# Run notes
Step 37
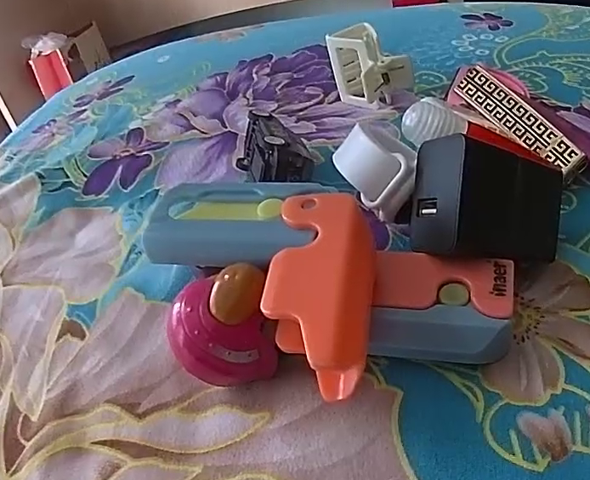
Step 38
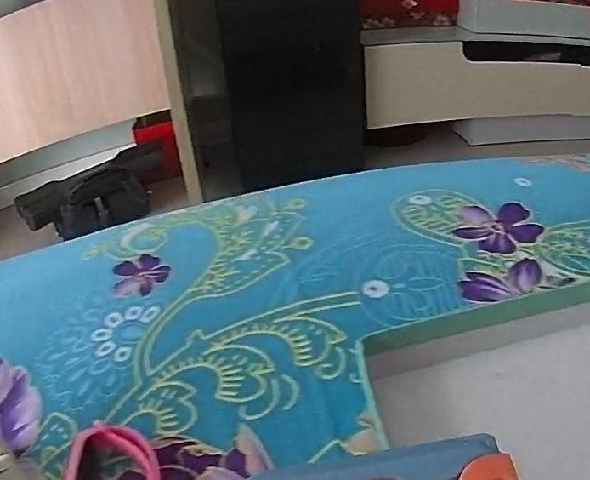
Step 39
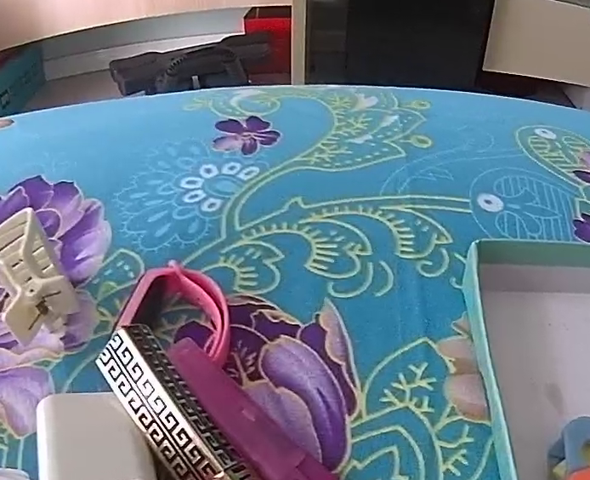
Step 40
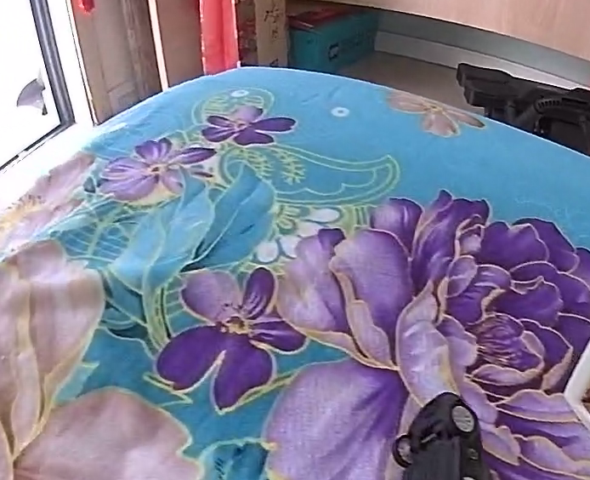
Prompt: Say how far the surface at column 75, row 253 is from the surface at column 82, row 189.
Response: 6.9 cm

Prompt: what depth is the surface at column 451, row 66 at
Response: 152.3 cm

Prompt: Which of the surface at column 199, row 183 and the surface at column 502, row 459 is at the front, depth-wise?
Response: the surface at column 502, row 459

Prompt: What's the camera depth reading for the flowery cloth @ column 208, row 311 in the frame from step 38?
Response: 30.4 cm

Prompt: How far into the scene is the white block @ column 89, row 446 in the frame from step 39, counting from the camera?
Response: 15.5 cm

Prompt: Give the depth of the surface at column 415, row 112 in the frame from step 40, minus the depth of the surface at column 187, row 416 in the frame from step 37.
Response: 20.9 cm

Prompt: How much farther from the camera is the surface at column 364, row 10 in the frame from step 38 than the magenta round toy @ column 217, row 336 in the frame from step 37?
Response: 115.1 cm

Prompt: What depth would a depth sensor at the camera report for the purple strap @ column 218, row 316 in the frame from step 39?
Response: 21.4 cm

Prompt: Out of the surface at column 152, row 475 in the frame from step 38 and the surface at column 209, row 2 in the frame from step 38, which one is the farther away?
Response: the surface at column 209, row 2 in the frame from step 38

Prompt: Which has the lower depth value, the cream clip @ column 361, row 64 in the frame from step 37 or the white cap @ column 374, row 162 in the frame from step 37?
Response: the white cap

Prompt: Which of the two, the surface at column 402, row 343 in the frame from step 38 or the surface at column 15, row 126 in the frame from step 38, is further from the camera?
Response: the surface at column 15, row 126 in the frame from step 38

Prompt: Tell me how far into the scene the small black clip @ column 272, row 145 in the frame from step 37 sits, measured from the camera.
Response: 25.5 cm

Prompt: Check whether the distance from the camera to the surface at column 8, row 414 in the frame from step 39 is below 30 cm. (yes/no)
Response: yes

